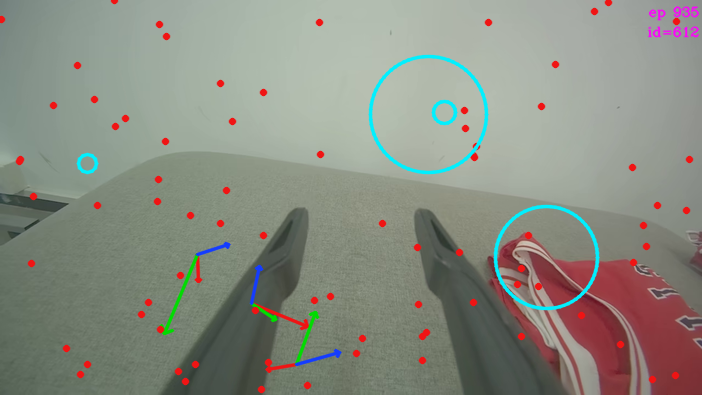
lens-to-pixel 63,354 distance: 0.168 m
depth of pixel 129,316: 0.196 m
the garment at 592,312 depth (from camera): 0.223 m
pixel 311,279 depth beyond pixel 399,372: 0.053 m
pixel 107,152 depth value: 0.656 m
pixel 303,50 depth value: 0.549 m
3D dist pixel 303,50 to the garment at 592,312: 0.621 m
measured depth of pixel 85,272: 0.222 m
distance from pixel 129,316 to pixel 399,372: 0.210 m
